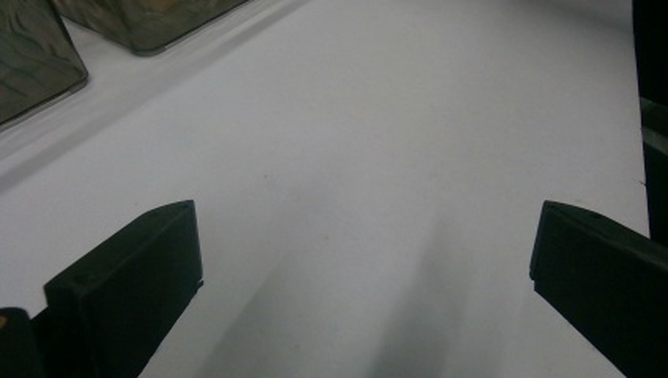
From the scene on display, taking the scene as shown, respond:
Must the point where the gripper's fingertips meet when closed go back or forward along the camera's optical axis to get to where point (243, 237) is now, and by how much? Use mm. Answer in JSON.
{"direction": "forward", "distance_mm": 23}

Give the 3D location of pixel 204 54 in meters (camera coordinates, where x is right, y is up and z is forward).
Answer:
(-0.078, 0.081, 0.205)

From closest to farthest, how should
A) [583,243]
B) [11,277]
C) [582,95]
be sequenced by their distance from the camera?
[583,243] < [11,277] < [582,95]

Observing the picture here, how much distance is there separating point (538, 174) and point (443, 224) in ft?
0.230

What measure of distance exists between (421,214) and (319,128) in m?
0.069

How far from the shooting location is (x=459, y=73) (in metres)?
0.231

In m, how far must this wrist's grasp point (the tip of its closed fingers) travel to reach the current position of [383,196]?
0.047

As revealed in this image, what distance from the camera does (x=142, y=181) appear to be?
0.146m

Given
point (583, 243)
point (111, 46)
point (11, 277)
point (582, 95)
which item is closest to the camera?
point (583, 243)

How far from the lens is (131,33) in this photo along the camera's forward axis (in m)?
0.183

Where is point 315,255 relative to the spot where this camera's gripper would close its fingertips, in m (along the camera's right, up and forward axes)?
(-0.017, -0.019, 0.022)

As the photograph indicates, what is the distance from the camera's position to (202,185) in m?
0.149

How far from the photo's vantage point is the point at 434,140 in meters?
0.186

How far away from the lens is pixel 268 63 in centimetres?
20.8

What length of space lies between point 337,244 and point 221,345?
0.056m

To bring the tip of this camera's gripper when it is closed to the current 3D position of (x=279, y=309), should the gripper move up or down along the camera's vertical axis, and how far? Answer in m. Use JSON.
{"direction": "down", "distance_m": 0.036}

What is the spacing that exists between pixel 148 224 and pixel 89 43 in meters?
0.183

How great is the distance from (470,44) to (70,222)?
0.270 metres

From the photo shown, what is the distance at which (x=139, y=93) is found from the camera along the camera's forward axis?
177mm

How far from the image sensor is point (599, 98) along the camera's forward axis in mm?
235

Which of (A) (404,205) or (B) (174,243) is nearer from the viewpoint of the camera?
(B) (174,243)

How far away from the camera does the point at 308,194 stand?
0.154 meters

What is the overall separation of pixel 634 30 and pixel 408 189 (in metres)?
0.316

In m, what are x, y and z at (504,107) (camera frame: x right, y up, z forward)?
(0.107, 0.051, 0.213)

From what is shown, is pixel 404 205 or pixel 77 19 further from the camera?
pixel 77 19

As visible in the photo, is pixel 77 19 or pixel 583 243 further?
pixel 77 19

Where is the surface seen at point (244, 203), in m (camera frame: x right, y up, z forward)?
(-0.038, -0.007, 0.146)
